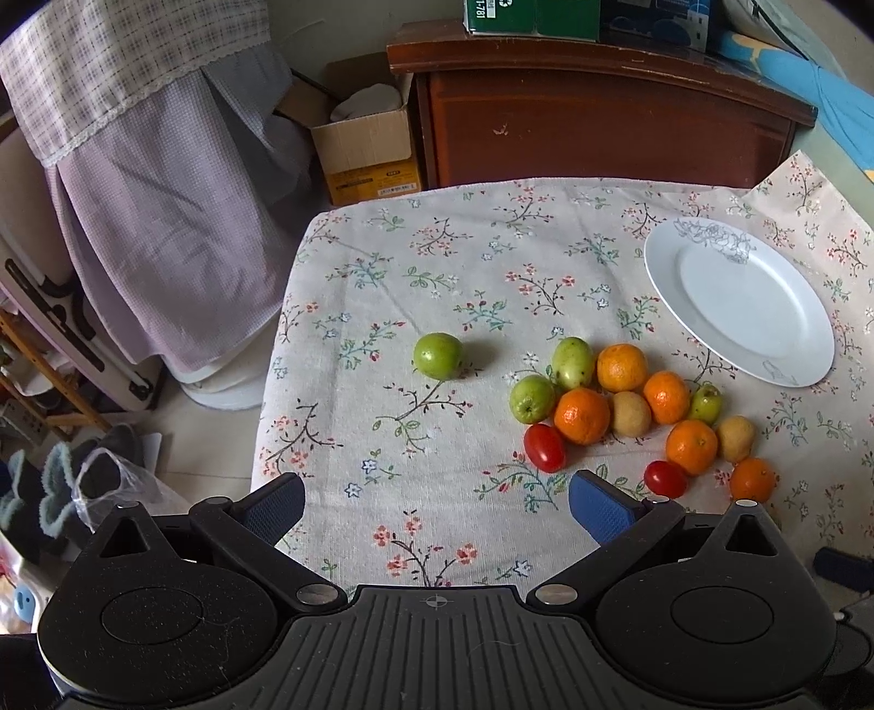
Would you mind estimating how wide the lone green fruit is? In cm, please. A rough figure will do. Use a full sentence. The breadth of the lone green fruit is about 3 cm.
